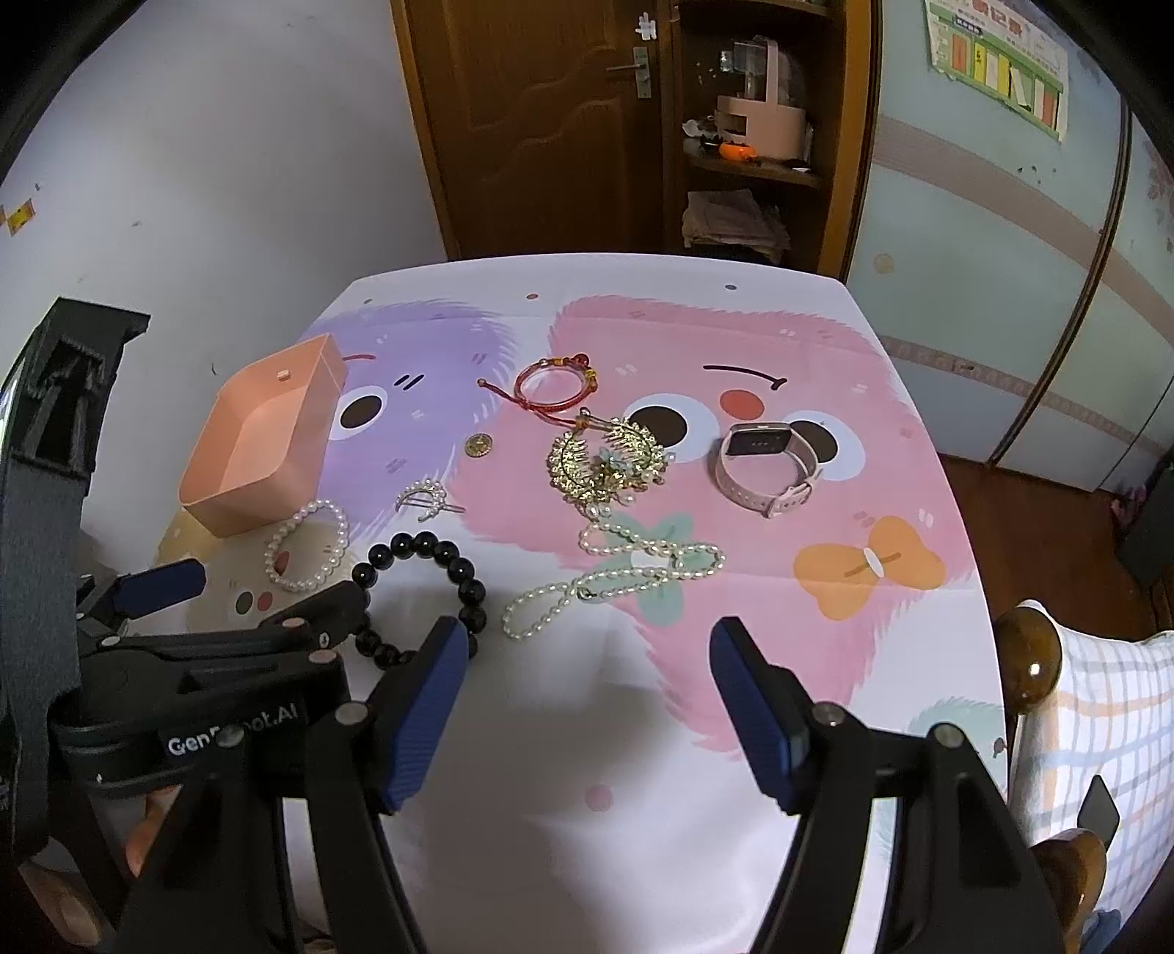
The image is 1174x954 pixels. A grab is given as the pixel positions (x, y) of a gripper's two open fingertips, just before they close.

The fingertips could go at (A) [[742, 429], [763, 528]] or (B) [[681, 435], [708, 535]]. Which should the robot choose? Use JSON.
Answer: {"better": "A", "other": "misses"}

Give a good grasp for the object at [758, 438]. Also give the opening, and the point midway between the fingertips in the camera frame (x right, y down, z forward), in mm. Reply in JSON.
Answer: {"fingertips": [[704, 449], [826, 498]], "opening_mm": 86, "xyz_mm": [113, -21, 270]}

